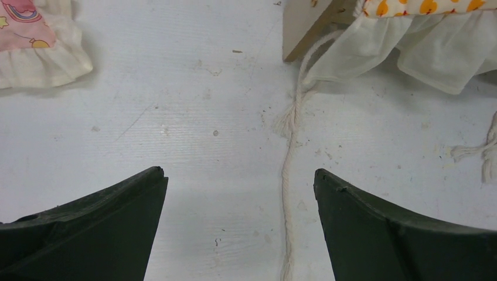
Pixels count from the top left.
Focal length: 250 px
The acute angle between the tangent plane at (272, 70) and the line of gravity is 90°.
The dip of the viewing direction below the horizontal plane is 78°.
